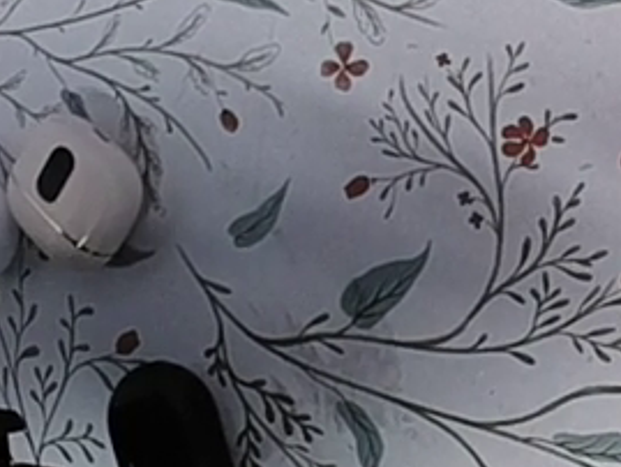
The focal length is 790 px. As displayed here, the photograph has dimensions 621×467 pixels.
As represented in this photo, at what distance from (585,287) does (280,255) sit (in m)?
0.09

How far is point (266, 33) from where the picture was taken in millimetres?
243

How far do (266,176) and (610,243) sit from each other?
0.10 m

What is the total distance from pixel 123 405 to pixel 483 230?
123 mm

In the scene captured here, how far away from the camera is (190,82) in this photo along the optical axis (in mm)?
256

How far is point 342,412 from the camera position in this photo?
0.750ft

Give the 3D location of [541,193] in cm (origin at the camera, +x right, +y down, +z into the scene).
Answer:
(6.1, -1.1, 20.3)

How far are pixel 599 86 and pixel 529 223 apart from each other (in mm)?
41

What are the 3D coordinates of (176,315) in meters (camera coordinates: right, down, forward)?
(-0.044, 0.027, 0.258)

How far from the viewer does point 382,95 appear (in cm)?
22.4

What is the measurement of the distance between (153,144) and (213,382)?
82 millimetres

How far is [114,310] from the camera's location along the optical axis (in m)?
0.27

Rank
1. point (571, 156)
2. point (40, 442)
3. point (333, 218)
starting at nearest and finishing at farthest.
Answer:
point (571, 156)
point (333, 218)
point (40, 442)

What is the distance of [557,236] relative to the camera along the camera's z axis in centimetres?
20.0

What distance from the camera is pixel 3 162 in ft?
0.98

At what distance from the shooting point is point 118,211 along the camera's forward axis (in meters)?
0.25

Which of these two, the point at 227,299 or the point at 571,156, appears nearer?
the point at 571,156

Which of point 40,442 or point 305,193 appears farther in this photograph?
point 40,442

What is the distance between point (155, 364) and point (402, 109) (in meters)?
0.11

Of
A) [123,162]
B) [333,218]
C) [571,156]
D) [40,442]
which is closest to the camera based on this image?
[571,156]

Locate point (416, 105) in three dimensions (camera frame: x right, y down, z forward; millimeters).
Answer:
(30, -36, 219)

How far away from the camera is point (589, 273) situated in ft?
0.64
